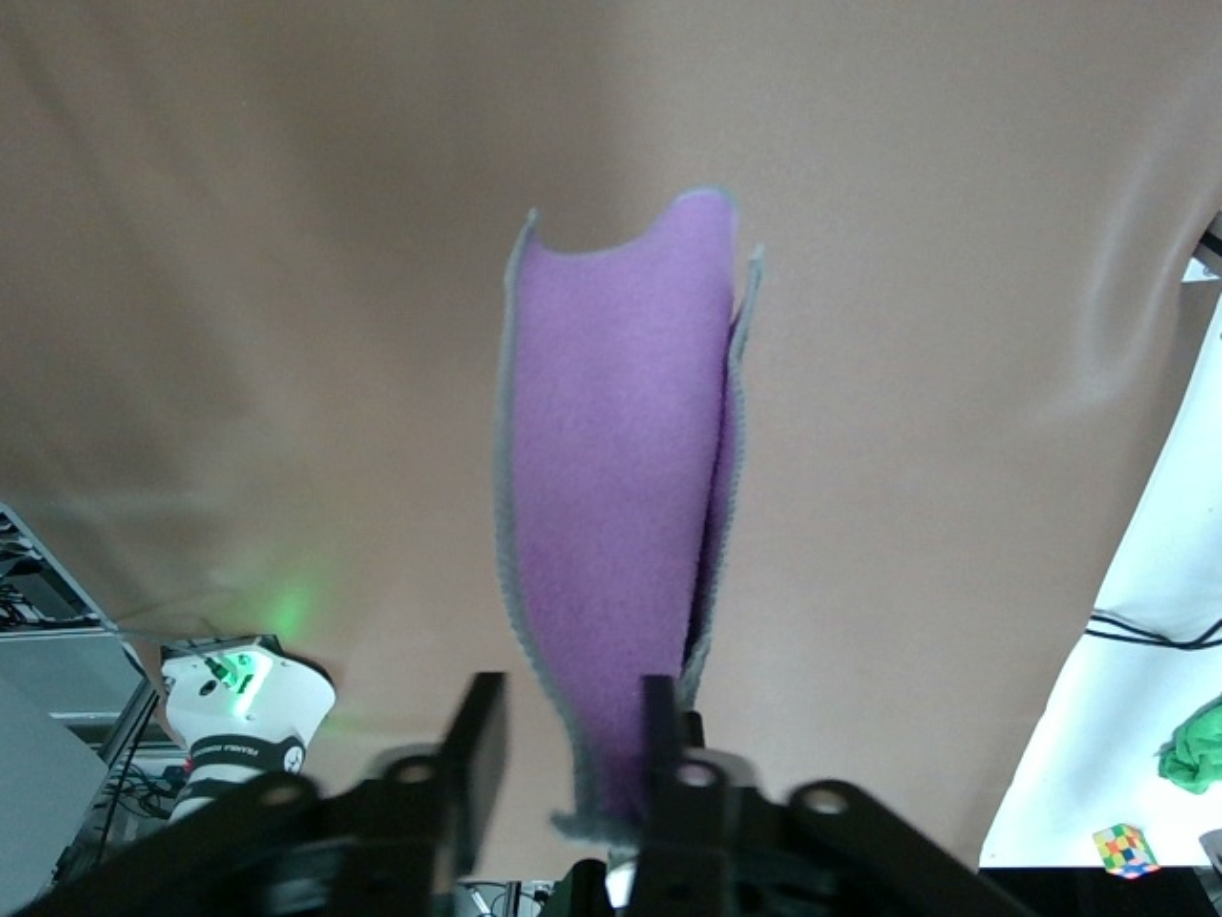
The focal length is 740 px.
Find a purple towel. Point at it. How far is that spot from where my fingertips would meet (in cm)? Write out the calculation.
Where the fingertips would meet: at (570, 746), depth ≈ 16.4 cm
Purple towel: at (621, 396), depth ≈ 17.3 cm
Ahead = object depth - fingertip depth = 17.3 - 16.4 = 0.9 cm
Right of the fingertips ≈ 1.1 cm
Down from the fingertips ≈ -7.9 cm
Straight-line distance = sqrt(ahead^2 + right^2 + down^2) = sqrt(0.9^2 + 1.1^2 + (-7.9)^2) = 8.0 cm
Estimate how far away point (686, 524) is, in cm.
16.7
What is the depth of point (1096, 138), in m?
0.518
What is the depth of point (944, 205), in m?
0.552
